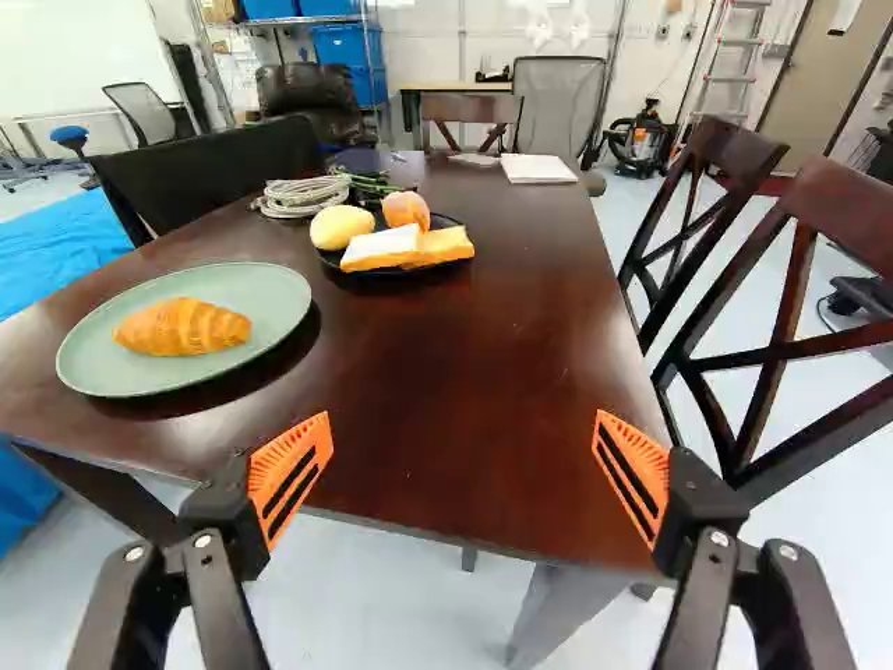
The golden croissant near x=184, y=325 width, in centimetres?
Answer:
Somewhere near 6.2 centimetres.
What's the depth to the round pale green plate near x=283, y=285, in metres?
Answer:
I'd estimate 0.425 metres.
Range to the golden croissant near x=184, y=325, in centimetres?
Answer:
Close to 32.7 centimetres.
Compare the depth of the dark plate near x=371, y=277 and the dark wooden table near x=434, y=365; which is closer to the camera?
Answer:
Going with the dark wooden table.
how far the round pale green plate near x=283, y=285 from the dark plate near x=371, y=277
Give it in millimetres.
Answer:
Close to 113 millimetres.
